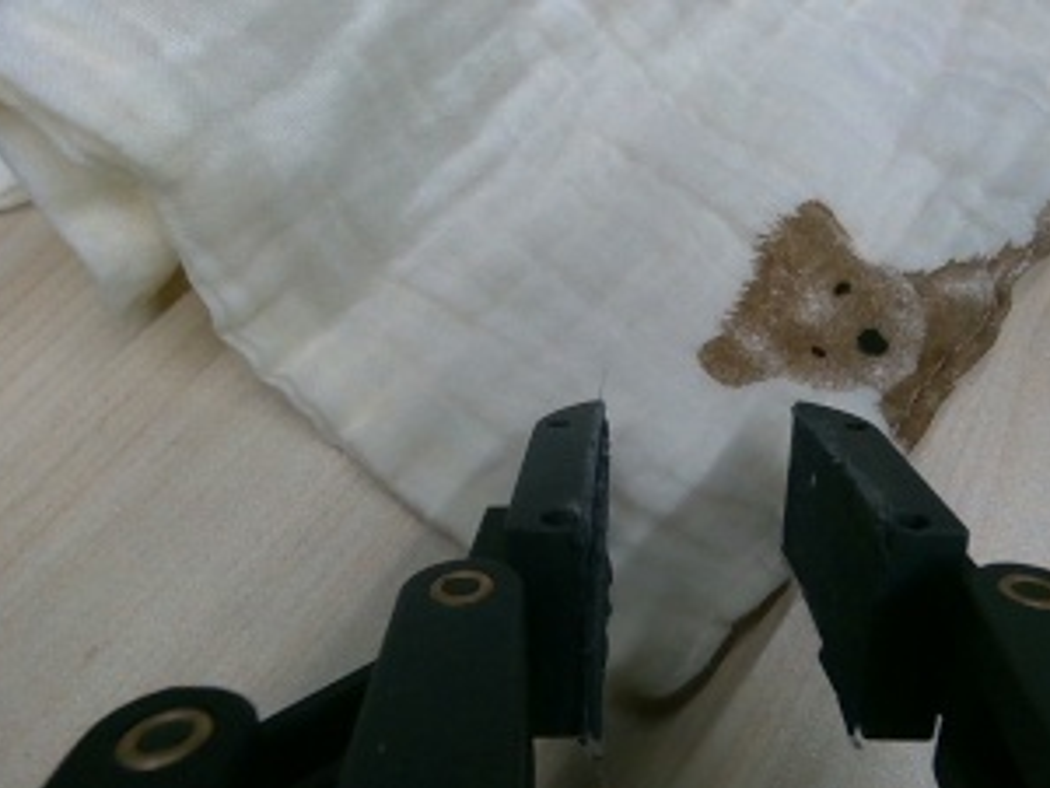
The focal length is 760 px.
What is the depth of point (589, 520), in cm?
7.5
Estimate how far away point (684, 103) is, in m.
0.139
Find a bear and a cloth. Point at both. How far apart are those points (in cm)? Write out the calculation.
Bear: pixel (841, 323), depth ≈ 12.6 cm
Cloth: pixel (467, 187), depth ≈ 13.0 cm
Offset in the image plane ≈ 6.8 cm
Depth offset = 13.0 - 12.6 = 0.4 cm
Total distance = sqrt(offset in the image plane^2 + depth offset^2) = sqrt(6.8^2 + 0.4^2) = 6.8 cm
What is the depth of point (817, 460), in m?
0.086
